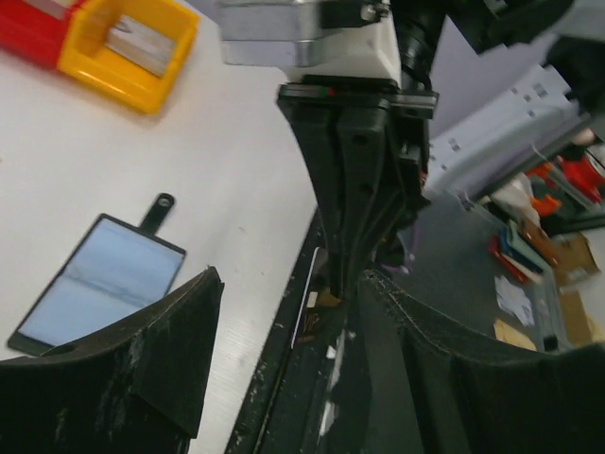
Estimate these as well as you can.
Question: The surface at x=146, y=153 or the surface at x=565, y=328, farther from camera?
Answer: the surface at x=565, y=328

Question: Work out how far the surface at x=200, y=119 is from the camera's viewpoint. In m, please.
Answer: 0.560 meters

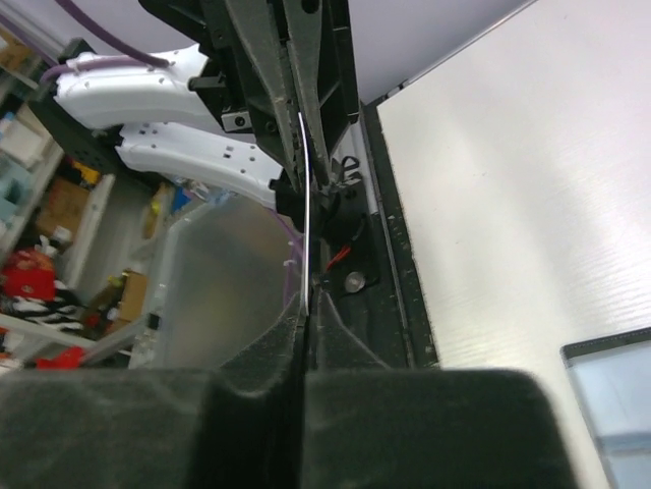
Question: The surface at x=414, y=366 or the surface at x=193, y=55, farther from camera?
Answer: the surface at x=414, y=366

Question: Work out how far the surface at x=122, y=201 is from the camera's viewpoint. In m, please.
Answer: 2.738 meters

